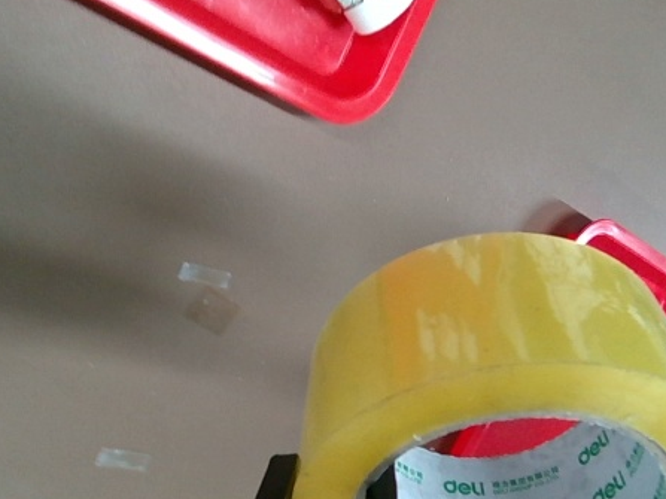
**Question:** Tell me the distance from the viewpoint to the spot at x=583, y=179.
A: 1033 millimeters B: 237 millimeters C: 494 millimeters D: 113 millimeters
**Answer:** C

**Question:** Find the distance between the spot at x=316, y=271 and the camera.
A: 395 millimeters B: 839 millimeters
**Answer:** A

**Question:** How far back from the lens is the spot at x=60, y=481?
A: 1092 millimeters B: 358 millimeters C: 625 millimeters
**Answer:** B

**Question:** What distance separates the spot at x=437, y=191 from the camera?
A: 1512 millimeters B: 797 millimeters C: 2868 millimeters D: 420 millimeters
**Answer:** D

